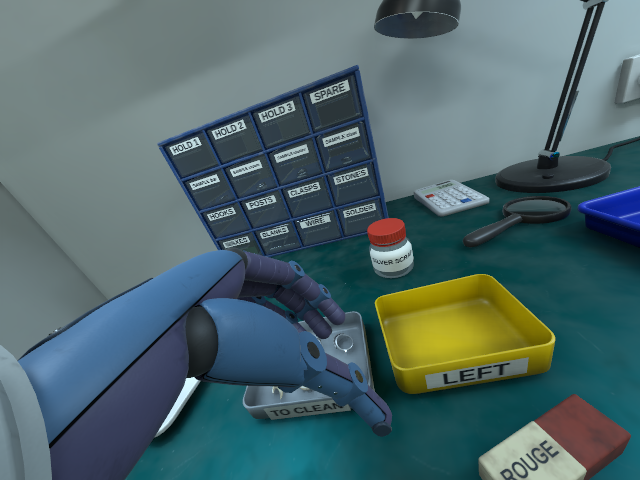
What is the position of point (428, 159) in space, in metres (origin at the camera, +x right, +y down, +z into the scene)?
(0.282, -0.209, 0.612)

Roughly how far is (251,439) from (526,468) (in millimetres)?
214

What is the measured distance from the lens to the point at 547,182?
1.435 ft

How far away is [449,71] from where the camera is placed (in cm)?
52.4

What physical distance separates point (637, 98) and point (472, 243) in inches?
22.03

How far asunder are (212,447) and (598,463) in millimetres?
291

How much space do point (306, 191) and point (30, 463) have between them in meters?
0.461

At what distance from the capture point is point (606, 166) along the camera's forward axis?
0.425m

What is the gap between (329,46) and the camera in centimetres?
52.1

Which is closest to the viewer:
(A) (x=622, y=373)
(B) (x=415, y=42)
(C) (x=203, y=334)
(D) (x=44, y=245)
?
(C) (x=203, y=334)

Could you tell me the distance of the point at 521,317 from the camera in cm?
22.1

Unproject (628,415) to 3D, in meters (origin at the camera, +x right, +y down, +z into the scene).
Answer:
(0.215, 0.122, 0.164)

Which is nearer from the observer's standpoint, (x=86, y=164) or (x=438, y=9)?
(x=438, y=9)

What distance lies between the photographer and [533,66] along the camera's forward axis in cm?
50.8

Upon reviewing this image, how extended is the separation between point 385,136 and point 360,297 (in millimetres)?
438

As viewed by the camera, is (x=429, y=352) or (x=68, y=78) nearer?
(x=429, y=352)

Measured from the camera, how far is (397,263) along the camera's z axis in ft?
1.135

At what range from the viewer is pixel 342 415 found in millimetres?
219

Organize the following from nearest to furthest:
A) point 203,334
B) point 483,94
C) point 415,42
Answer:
point 203,334, point 415,42, point 483,94

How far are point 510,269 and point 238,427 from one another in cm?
37.1

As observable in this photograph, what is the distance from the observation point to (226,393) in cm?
27.7

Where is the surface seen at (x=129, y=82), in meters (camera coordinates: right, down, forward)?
(-0.473, -0.391, 0.586)

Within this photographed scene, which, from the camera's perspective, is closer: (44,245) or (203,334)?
(203,334)
